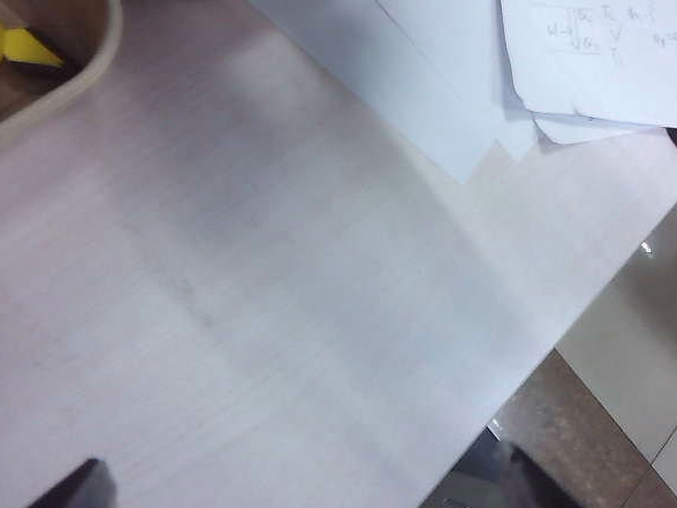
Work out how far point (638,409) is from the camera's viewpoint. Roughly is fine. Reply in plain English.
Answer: It's 1175mm away.
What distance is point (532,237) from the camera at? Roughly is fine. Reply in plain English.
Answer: It's about 300mm away.
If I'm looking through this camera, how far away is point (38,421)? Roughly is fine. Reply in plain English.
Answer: Around 218mm.
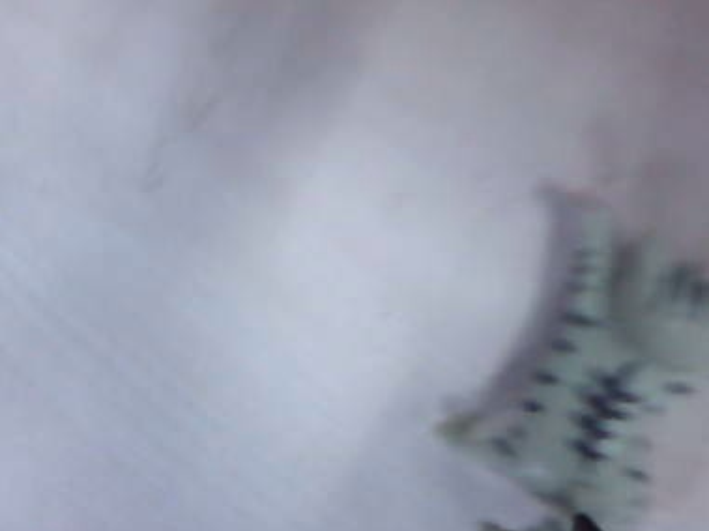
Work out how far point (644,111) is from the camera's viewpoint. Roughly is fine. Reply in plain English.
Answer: It's 142mm away.
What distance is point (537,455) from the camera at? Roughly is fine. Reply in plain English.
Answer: It's about 153mm away.
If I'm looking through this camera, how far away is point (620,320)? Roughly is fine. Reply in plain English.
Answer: Around 146mm.
